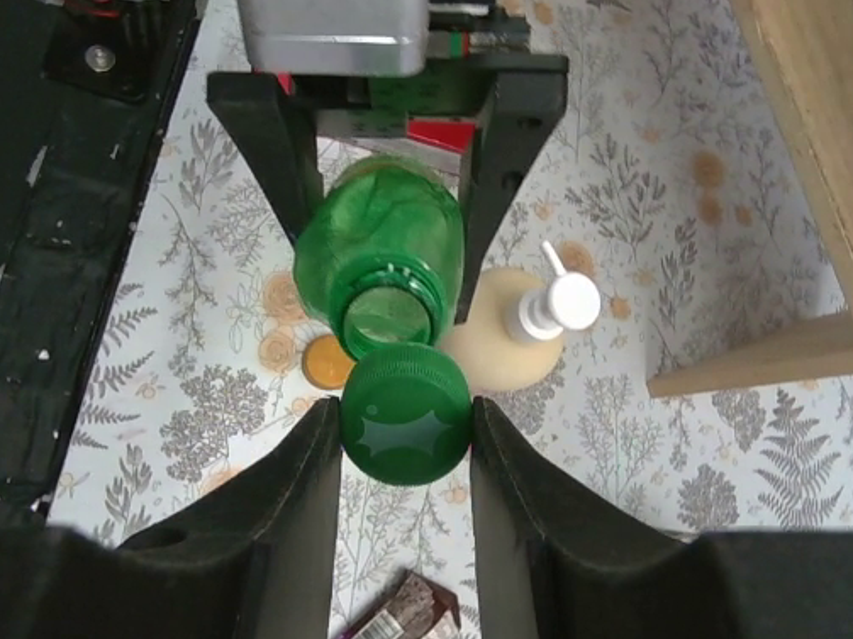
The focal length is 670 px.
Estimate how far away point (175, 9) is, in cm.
49.3
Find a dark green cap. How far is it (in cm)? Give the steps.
Position in the image: (407, 394)
Opposite edges: (406, 344), (406, 485)
Size in pixels = 485 − 344 = 141 px
Actual size ≈ 3.0 cm
Distance = focal length × actual size ÷ size in pixels = 670 × 3.0 ÷ 141 = 14.3 cm
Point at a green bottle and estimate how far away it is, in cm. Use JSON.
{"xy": [377, 263], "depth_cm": 17.2}
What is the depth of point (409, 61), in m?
0.15
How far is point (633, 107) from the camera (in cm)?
60.8
